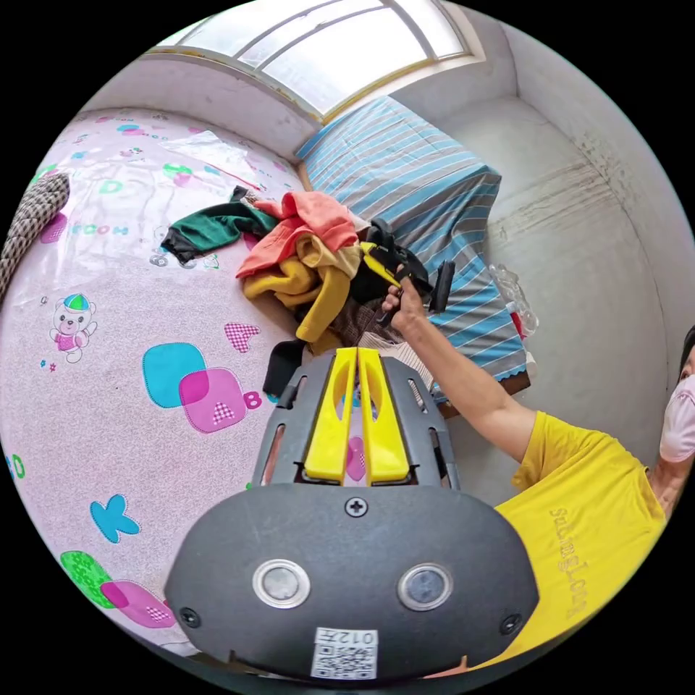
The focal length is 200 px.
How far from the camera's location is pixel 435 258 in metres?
1.355

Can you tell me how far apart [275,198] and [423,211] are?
1129 millimetres

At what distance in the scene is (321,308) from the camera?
76.0 centimetres

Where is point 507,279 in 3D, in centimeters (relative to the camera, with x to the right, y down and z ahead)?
(127.3, -59.3, 127.1)

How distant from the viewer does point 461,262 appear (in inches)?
50.17

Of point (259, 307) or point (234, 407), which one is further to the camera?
point (259, 307)

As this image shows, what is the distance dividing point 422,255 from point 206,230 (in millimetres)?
1405

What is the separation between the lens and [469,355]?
1.323 meters

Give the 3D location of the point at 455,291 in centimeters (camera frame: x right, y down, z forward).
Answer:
(76.9, -45.0, 130.9)

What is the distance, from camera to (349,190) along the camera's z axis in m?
1.410

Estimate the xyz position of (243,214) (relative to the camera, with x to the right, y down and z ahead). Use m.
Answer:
(-0.500, -0.658, 0.749)

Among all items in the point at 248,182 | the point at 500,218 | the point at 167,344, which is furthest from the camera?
the point at 500,218

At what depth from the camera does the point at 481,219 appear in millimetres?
1236

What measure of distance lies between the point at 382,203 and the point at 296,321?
1231 mm

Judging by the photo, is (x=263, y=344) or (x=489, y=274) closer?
(x=263, y=344)

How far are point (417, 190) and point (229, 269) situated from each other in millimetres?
1443

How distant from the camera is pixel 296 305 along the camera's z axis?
32.41 inches

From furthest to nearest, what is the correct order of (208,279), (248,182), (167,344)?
(248,182), (208,279), (167,344)

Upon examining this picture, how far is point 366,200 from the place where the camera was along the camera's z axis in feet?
4.490

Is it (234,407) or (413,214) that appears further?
(413,214)

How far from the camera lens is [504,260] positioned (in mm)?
1593

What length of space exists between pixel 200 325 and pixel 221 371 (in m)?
0.172

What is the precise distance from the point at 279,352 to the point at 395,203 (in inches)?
56.30
